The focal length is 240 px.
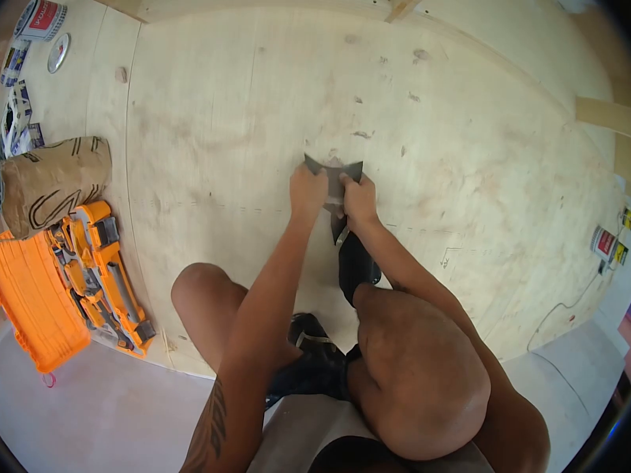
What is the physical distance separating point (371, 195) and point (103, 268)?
26.91 inches

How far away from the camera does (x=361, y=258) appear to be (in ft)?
1.841

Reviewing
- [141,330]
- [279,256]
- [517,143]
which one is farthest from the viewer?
[141,330]

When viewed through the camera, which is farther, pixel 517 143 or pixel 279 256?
pixel 517 143

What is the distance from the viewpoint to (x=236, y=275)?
1.955 feet

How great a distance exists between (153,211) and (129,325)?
371 millimetres

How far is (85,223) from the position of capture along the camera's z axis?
403mm

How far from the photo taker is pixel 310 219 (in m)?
0.386

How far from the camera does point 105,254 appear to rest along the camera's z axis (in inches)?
18.12

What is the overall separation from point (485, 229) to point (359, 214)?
44.6cm

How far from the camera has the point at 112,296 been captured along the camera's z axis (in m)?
0.491

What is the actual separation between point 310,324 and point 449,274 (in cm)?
43.1

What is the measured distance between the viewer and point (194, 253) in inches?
22.20

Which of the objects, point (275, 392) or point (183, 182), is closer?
point (275, 392)

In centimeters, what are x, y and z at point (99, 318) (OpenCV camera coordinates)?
(-69.3, 28.0, 51.2)

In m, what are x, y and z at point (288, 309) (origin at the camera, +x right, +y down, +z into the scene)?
(-0.039, 0.106, 0.341)

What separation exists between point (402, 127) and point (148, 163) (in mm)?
597

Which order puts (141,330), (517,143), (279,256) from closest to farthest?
(279,256) → (517,143) → (141,330)

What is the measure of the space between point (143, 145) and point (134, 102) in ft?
0.384

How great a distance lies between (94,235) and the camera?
0.430m

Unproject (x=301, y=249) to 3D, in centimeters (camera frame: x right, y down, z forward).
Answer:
(-2.2, 1.9, 36.4)

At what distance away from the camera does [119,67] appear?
34.1 centimetres
